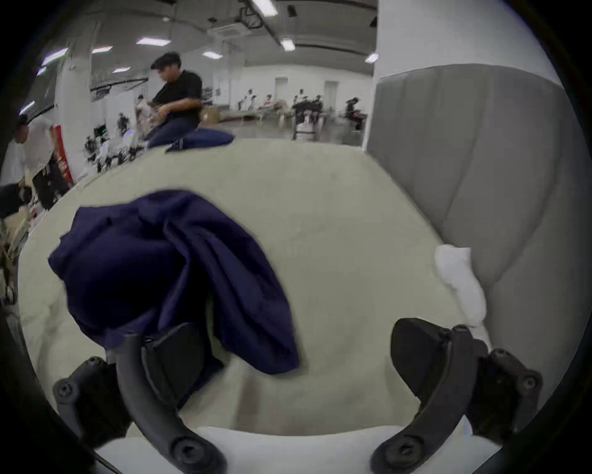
In this image, the depth of the surface at (310, 313) is roughly 17cm.
Between the surface at (203, 172) and the surface at (226, 192), the one that lies farther from the camera is the surface at (203, 172).
In camera coordinates, the surface at (343, 265) has a depth of 22cm.
The distance between the lens and the surface at (384, 197) is 38cm.
In camera coordinates, the surface at (233, 192) has a depth of 33cm.
